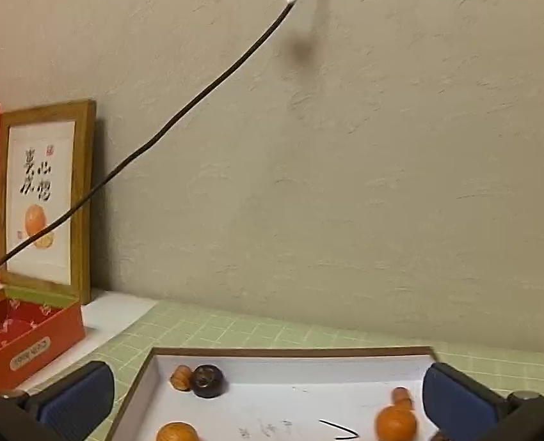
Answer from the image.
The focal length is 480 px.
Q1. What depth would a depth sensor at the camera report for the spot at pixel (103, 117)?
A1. 781 mm

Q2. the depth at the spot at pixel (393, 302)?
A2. 664 mm

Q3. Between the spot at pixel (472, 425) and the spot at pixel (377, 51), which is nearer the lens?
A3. the spot at pixel (472, 425)

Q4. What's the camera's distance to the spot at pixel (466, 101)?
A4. 575 mm

